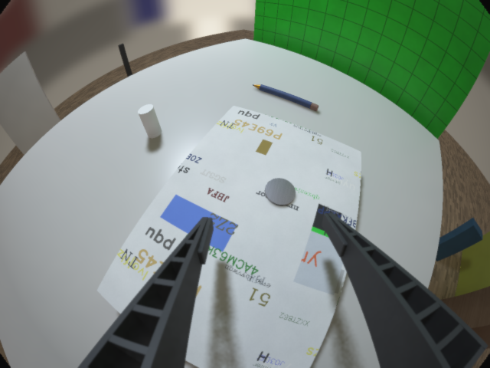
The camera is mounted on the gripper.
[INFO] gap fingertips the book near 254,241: 27 millimeters
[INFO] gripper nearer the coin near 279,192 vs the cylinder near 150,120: the coin
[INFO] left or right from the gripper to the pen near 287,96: right
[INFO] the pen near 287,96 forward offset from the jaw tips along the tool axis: 203 millimeters
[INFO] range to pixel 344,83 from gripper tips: 398 millimeters
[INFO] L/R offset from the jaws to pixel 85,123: left by 315 millimeters
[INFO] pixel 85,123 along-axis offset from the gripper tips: 179 millimeters
